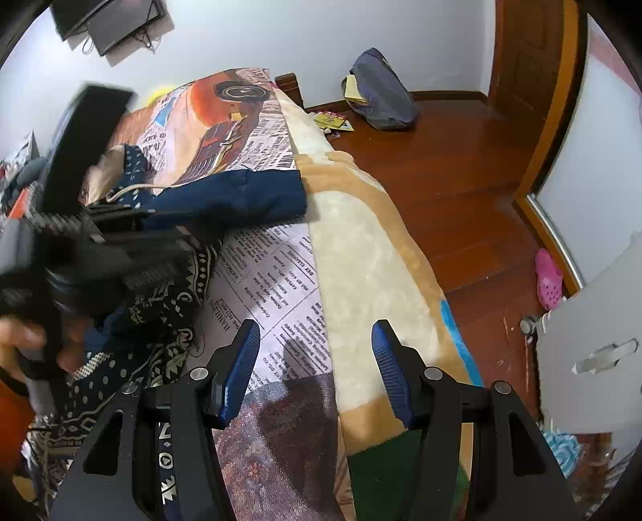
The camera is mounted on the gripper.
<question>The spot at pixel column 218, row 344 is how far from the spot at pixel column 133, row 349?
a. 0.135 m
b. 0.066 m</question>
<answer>b</answer>
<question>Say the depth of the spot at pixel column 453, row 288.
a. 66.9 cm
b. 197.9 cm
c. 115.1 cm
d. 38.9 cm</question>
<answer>a</answer>
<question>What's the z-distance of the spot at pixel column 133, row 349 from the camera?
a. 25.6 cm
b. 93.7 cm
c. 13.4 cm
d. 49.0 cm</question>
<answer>c</answer>
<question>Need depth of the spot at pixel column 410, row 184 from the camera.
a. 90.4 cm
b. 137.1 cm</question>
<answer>a</answer>
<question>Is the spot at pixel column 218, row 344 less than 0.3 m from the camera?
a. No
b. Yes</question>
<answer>b</answer>
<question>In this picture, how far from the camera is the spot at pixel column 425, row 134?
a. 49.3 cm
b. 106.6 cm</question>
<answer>b</answer>
